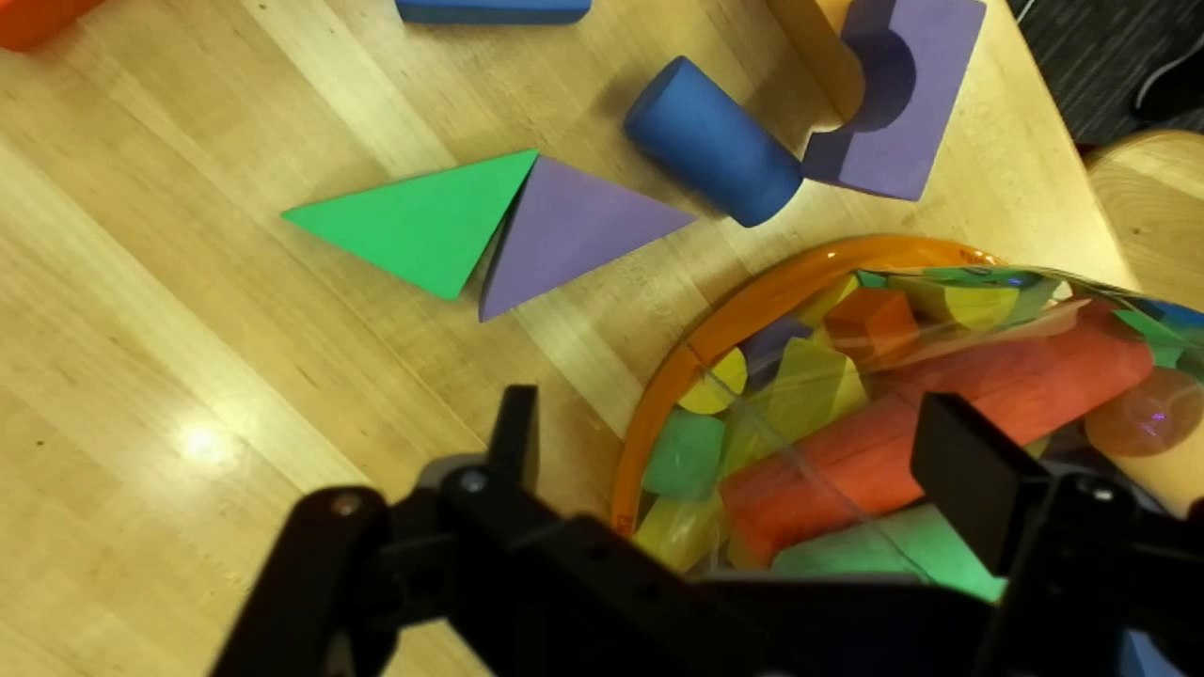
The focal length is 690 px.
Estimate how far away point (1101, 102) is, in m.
1.471
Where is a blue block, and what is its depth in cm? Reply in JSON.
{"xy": [691, 128], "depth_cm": 28.5}
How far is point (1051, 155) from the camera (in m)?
0.367
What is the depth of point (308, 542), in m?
0.096
